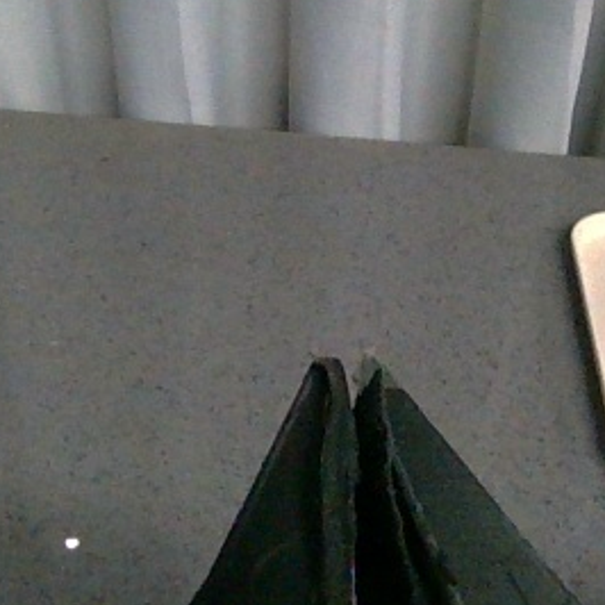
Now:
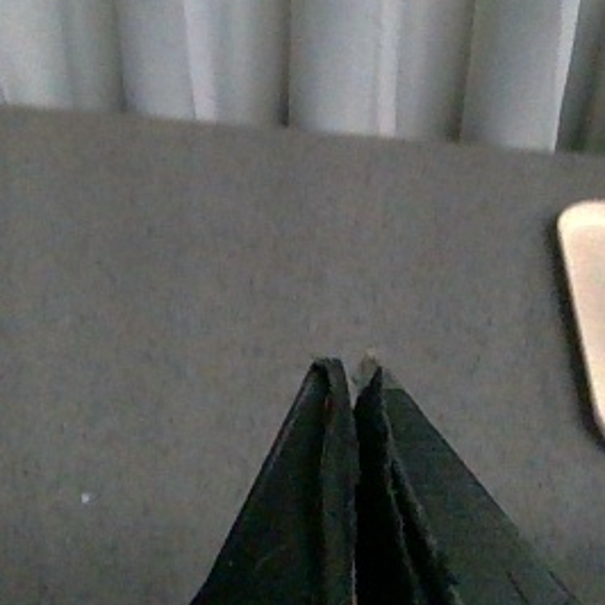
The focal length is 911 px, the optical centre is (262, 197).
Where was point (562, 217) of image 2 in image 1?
[576, 229]
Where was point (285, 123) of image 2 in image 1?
[285, 128]
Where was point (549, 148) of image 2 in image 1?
[560, 153]
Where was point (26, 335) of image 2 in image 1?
[10, 360]
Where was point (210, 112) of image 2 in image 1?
[207, 117]
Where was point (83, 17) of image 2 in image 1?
[74, 19]
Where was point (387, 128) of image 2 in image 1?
[391, 133]
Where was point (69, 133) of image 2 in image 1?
[60, 139]
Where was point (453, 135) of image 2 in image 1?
[460, 141]
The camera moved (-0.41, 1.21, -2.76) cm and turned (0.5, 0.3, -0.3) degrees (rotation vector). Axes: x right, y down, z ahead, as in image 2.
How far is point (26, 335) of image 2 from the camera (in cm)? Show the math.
In image 1: (10, 360)
Lens distortion: small
Corrected for the turn = (10, 360) rotated by (-0.5, -0.3, 0.3) degrees = (4, 367)
Parallax in y = 367 − 335 = 32 px
Pixels from centre = 367 − 197 = 170 px
Depth = (focal length × move down − pixels from centre × move ahead) ÷ parallax = (911 × 1.21 − 170 × (-2.76)) ÷ 32 = (1102.31 − (-469.2)) ÷ 32 = 1571.51 ÷ 32 = 49.1 cm
